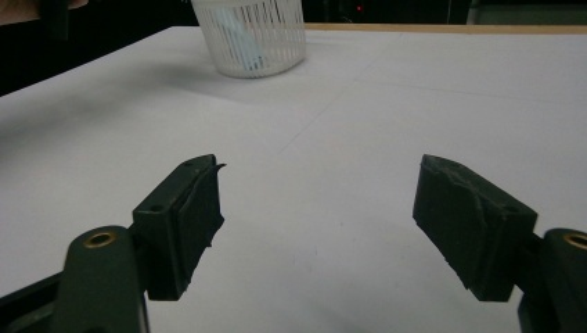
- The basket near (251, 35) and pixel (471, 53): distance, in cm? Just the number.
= 23.7
